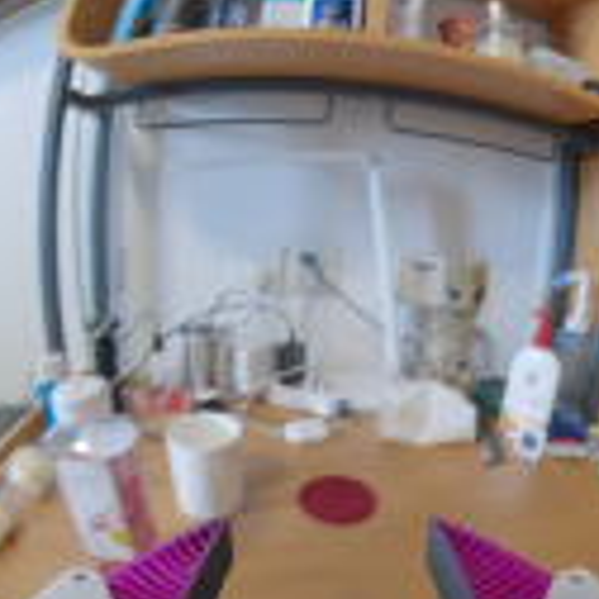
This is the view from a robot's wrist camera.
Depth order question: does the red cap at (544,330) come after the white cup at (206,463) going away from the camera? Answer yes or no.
yes
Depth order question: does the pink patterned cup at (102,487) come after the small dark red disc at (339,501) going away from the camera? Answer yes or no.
no
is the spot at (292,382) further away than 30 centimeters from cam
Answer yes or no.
yes
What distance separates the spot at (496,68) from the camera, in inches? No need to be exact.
Looks like 16 inches.
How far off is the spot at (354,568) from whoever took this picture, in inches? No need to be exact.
12 inches or so.
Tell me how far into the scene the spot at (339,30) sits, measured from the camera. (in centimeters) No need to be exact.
It's 41 centimeters away.
